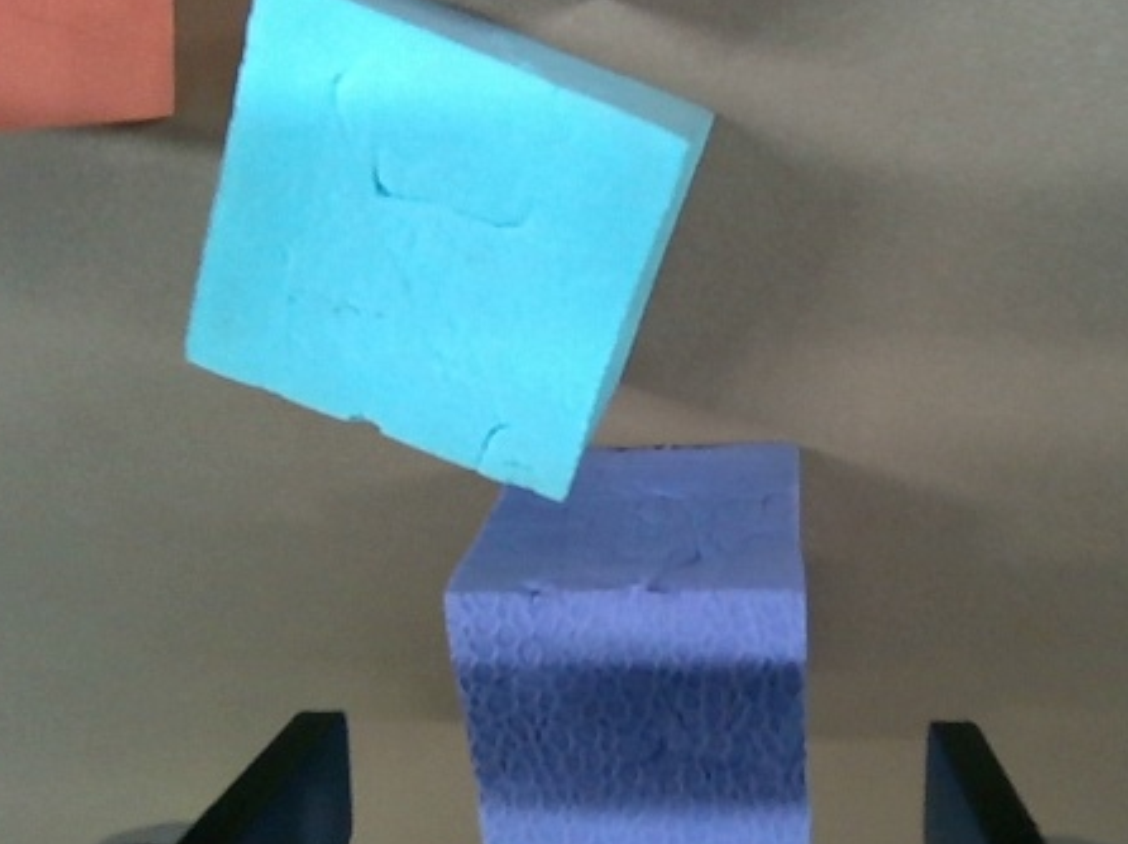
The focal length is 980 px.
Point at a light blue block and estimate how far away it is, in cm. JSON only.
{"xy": [448, 200], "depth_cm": 13.6}
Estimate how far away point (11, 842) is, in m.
0.257
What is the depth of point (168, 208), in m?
0.198
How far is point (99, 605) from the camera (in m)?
0.231
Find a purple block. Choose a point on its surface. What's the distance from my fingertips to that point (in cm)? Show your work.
Where the fingertips would meet: pixel (639, 770), depth ≈ 16.4 cm
Purple block: pixel (623, 617), depth ≈ 15.3 cm
Forward = object depth − fingertip depth = 15.3 − 16.4 = -1.1 cm
Right of the fingertips ≈ -0.2 cm
Down from the fingertips ≈ -2.8 cm
Total distance = √(forward² + right² + down²) = √((-1.1)² + (-0.2)² + (-2.8)²) = 3.0 cm
